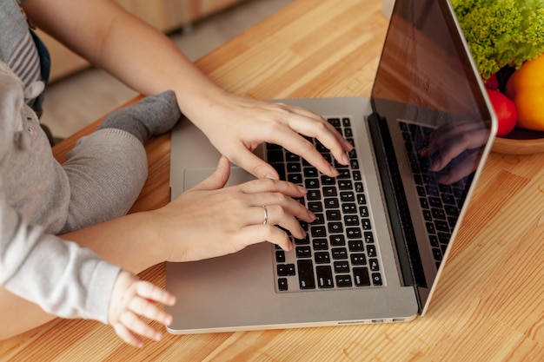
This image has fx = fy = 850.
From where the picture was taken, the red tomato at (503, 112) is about 100.6 cm away.
